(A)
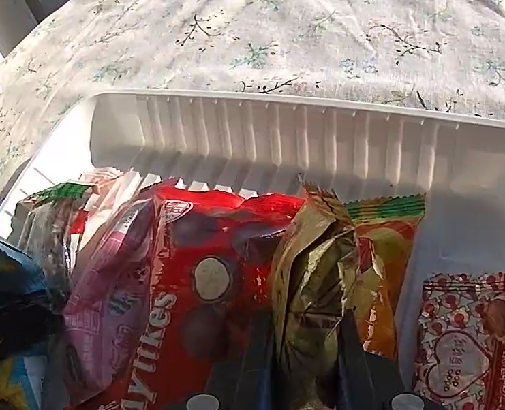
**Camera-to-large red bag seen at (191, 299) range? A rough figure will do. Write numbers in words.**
Thirteen centimetres.

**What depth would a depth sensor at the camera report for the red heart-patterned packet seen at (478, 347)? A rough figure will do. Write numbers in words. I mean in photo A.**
Twelve centimetres.

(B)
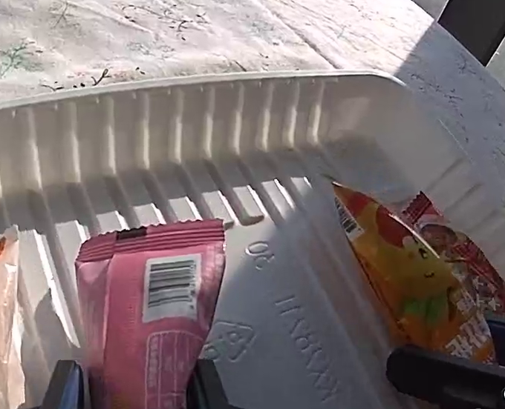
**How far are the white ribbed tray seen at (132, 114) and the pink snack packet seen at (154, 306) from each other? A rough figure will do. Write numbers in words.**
Eight centimetres.

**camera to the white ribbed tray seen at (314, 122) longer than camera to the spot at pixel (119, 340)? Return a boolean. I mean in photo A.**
True

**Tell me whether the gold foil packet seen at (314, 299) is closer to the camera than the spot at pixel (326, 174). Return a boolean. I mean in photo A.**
True

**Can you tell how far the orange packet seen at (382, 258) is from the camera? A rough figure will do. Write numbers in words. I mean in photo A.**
Fourteen centimetres.

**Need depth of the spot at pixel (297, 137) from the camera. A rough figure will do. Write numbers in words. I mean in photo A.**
Twenty centimetres.

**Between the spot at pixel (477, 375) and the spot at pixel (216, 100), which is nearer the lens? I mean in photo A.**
The spot at pixel (477, 375).

